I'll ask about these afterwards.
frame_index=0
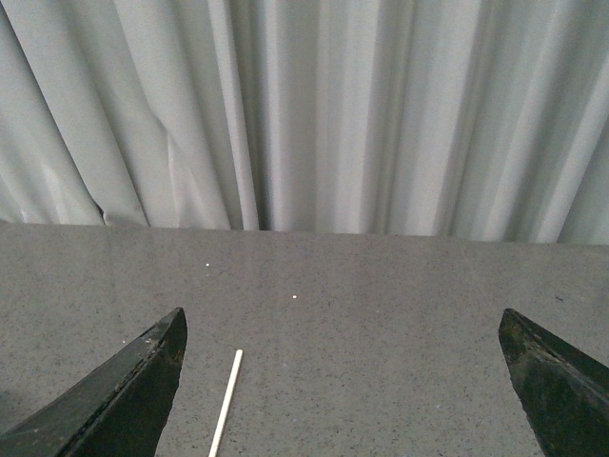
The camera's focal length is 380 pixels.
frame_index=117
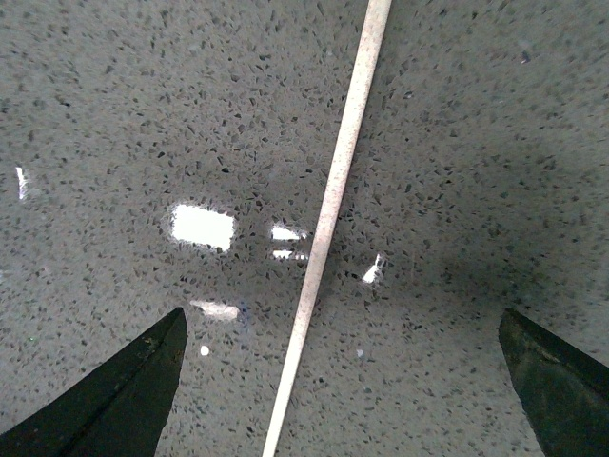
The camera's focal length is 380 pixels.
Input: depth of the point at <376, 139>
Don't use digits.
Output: fourteen centimetres
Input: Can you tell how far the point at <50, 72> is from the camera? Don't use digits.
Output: fourteen centimetres
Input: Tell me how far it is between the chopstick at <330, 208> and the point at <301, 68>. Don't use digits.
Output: five centimetres
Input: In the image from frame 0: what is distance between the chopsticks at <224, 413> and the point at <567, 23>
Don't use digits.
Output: sixty-five centimetres
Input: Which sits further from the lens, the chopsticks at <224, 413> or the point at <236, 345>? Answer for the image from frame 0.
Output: the point at <236, 345>
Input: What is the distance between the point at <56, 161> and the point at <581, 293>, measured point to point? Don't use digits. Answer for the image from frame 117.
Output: twenty-one centimetres
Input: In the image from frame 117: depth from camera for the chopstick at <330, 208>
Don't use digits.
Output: fourteen centimetres
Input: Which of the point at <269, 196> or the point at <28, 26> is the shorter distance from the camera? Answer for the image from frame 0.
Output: the point at <28, 26>
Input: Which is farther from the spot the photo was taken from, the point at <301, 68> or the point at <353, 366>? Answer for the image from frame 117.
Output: the point at <353, 366>
